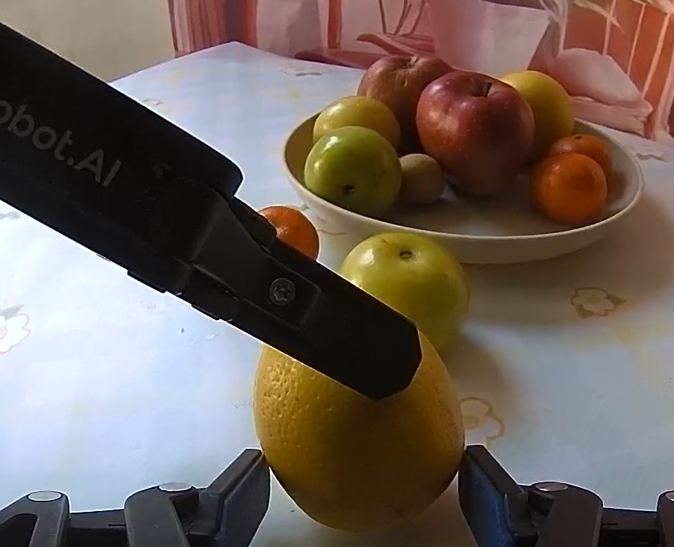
less depth (point [453, 395] vs point [436, 151]) - Point [453, 395]
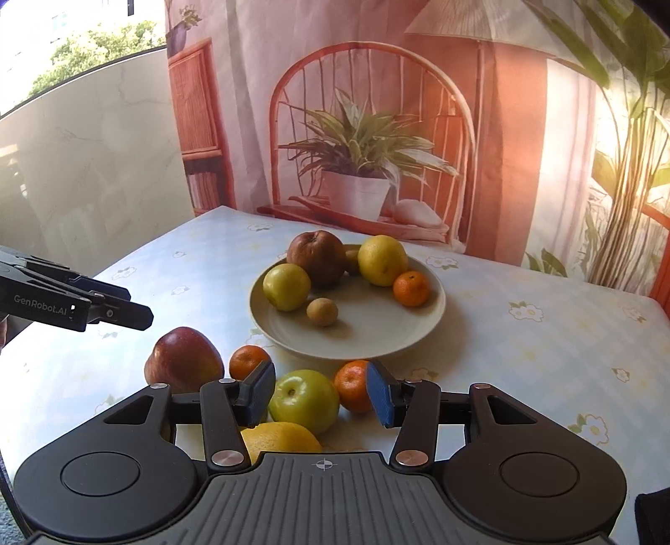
less depth (point [266, 95] vs point [465, 92]) - Point [465, 92]
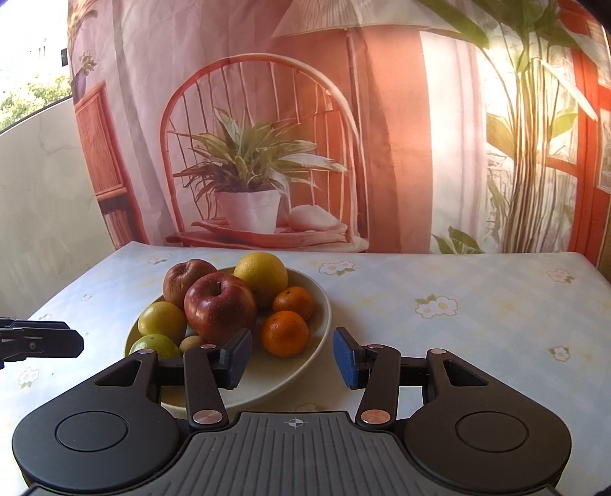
less depth (point [225, 53] vs point [445, 51]) - Point [445, 51]
